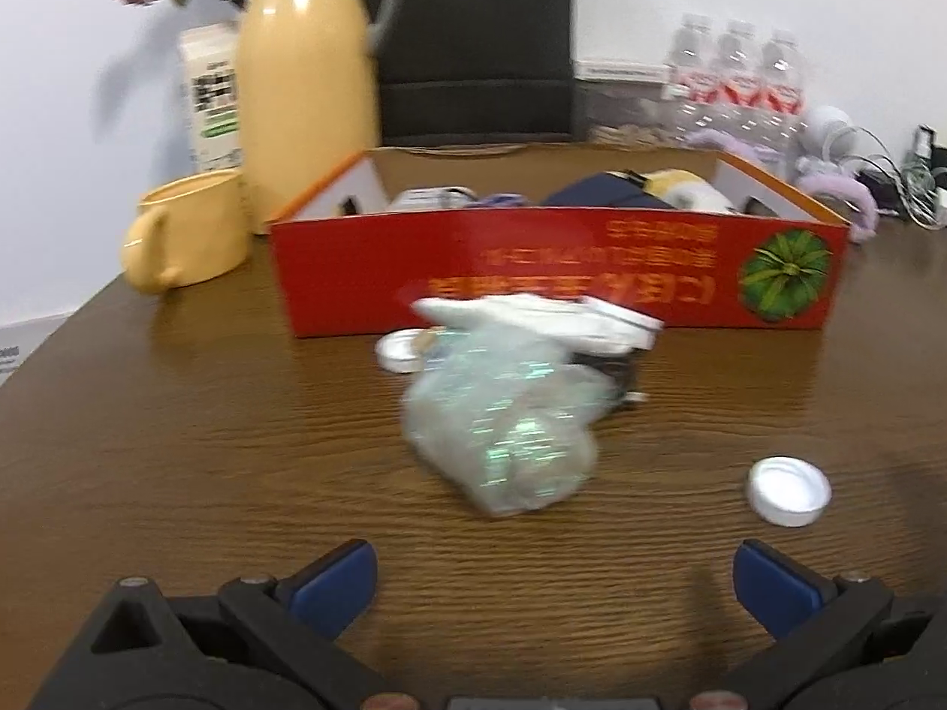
width check, the iridescent plastic bag vs 10 cm: is it wider
=> no
Please give distance of the red cardboard box at pixel [353, 275] from the iridescent plastic bag at pixel [499, 410]. Answer in a sentence.
=> They're about 15.2 cm apart.
Please compare the iridescent plastic bag and the red cardboard box and say which is nearer to the camera. Tell me briefly.
=> Closer: the iridescent plastic bag
